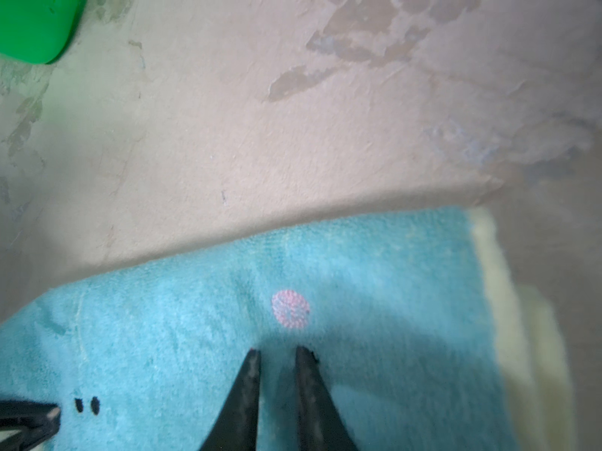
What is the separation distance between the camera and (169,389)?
10.8 centimetres

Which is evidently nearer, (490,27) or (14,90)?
(490,27)

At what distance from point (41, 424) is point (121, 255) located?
0.092 meters

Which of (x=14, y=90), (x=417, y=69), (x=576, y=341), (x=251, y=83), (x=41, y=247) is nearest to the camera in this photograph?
(x=576, y=341)

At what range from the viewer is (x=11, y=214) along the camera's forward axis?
7.58 inches

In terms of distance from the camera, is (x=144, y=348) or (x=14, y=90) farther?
(x=14, y=90)

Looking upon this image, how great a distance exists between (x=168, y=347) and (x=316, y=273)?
0.246 ft

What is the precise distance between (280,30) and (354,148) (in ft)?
0.245

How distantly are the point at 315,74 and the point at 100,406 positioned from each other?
18.8 centimetres

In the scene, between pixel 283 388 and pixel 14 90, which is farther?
pixel 14 90

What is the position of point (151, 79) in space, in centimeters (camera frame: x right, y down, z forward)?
(-9.9, -9.0, 15.7)

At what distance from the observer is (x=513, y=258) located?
0.089 metres

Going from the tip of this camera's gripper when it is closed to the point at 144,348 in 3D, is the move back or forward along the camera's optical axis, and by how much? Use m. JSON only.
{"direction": "forward", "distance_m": 0.019}

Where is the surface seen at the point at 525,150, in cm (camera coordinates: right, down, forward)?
(7.5, -2.4, 9.2)

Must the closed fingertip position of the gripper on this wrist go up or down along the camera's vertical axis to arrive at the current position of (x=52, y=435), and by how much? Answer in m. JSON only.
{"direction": "down", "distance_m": 0.059}

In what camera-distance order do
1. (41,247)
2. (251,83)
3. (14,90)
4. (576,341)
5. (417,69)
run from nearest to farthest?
(576,341) → (417,69) → (251,83) → (41,247) → (14,90)

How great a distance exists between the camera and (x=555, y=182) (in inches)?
3.48

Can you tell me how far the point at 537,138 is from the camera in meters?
0.091

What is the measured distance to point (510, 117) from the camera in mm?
94

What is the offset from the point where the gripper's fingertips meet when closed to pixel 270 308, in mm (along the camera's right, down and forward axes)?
(-2, -20, 2)

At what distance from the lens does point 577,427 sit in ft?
0.263

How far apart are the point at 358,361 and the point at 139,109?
0.183m

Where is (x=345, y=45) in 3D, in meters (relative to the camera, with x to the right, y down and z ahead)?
(0.020, -0.077, 0.117)

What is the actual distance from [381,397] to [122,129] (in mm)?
199

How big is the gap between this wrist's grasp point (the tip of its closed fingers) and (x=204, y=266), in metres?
0.048

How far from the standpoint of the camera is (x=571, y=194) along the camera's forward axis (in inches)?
3.42

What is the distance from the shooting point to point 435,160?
0.327ft
